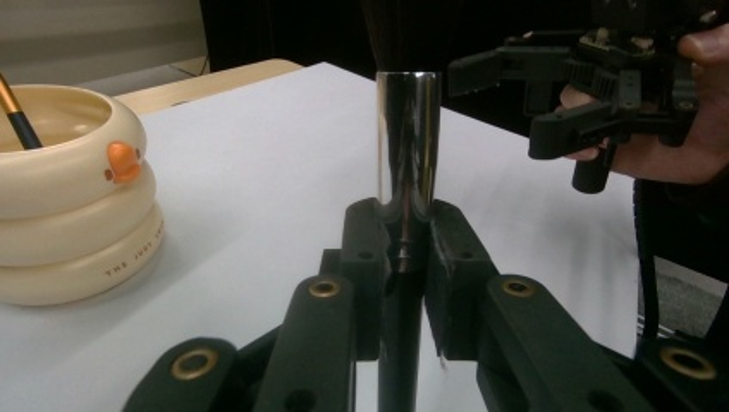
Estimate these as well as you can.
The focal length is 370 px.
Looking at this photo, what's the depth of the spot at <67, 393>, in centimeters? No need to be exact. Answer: About 18 cm
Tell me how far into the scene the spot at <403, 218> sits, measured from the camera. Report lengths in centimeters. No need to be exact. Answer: About 8 cm
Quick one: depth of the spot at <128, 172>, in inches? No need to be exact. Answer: About 8 in
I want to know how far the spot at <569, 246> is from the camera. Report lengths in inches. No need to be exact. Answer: About 13 in
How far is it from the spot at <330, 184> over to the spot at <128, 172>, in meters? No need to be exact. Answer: About 0.18 m
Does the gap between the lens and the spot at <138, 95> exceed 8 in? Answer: Yep
